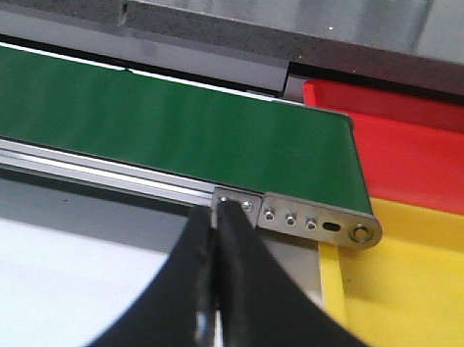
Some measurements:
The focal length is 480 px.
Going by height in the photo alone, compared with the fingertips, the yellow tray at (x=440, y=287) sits lower.
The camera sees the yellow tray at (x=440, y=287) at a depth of 36.7 centimetres.
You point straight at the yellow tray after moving 16.8 centimetres to the right and 18.4 centimetres down.
